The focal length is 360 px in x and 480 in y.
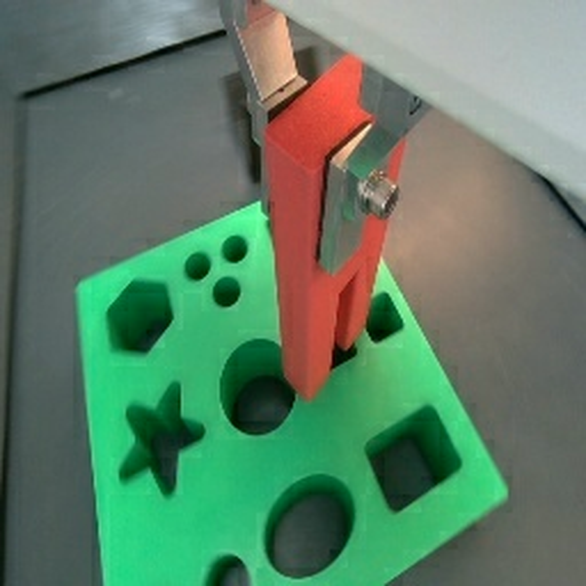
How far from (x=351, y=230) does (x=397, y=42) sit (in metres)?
0.07

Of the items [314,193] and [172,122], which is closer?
[314,193]

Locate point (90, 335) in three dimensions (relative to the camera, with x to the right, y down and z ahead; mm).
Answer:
(-147, 22, 267)

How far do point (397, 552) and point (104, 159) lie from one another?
0.42 meters

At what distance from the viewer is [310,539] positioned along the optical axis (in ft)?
0.81

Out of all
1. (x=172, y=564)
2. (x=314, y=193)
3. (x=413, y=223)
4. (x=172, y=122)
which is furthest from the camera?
(x=172, y=122)

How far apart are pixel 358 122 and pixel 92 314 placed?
0.24m

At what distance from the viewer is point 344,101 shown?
127mm

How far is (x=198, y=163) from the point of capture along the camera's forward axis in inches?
16.21

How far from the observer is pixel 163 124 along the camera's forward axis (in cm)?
44.3

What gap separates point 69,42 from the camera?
0.53 m

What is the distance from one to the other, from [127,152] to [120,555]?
338mm

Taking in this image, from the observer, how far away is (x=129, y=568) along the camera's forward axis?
0.20 meters

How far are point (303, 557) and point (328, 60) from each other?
447 millimetres

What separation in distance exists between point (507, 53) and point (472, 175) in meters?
0.37

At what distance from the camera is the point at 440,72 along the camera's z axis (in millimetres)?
69

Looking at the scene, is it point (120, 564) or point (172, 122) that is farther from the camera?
point (172, 122)

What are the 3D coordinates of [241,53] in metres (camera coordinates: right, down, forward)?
(-0.015, -0.061, 0.119)

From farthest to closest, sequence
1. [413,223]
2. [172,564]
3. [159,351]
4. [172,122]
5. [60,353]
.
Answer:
[172,122] > [413,223] > [60,353] > [159,351] > [172,564]

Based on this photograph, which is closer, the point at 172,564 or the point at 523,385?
the point at 172,564

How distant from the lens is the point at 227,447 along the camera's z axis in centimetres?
22.9

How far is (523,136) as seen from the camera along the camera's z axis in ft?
0.21

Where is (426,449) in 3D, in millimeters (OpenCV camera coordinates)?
(103, 84, 260)
